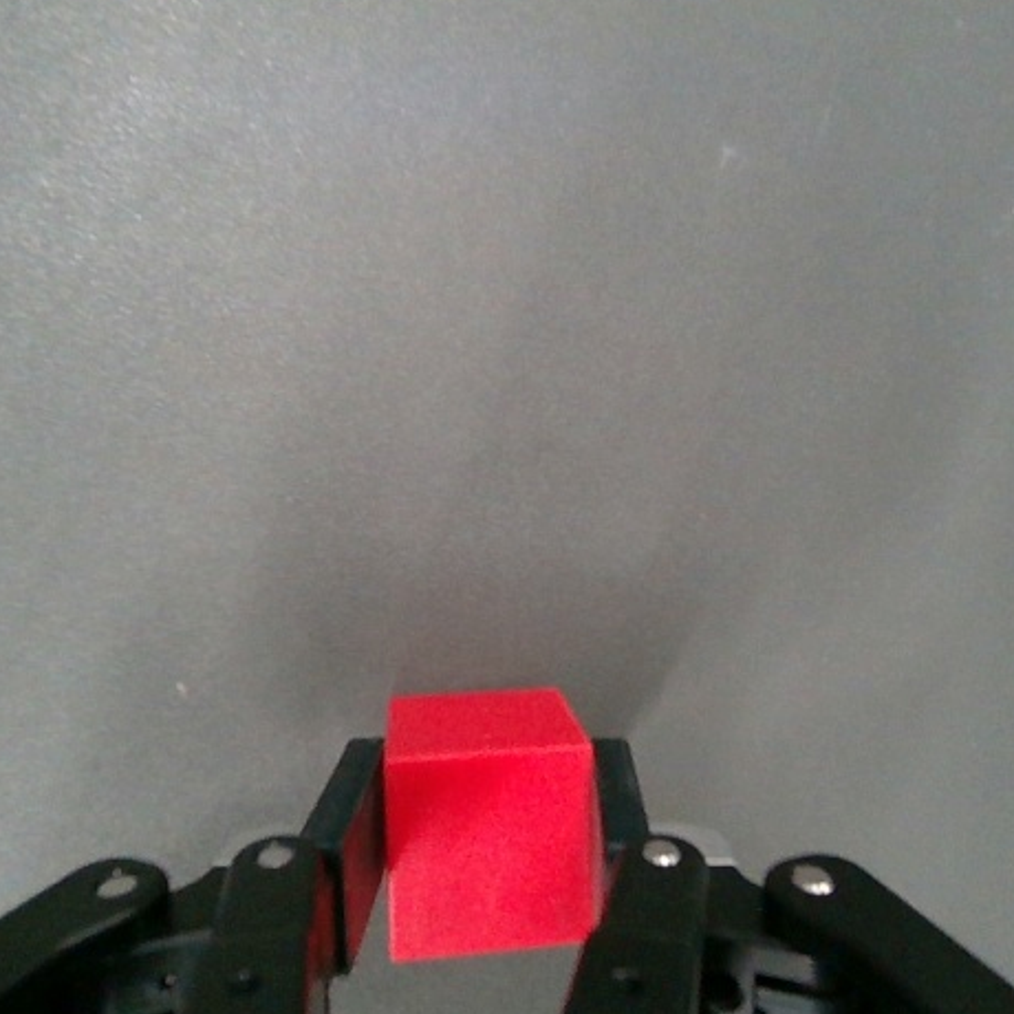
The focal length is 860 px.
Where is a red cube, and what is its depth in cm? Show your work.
Location: (488, 770)
Edges: (485, 693), (498, 951)
Span in pixels = √((498 - 485)² + (951 - 693)²) = 258 px
Real span ≈ 4.6 cm
Distance from the camera = focal length · real span / span in pixels = 860 · 4.6 / 258 = 15.3 cm
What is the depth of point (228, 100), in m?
0.156
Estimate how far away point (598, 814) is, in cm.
14.3
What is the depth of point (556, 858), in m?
0.141
